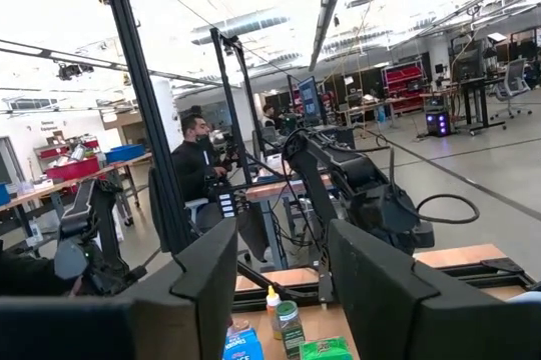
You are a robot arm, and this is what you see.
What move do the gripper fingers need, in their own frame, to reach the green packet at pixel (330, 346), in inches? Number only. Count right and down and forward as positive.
[3.9, 13.6, 10.4]
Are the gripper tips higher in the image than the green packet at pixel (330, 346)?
yes
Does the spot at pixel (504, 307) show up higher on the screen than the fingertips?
no
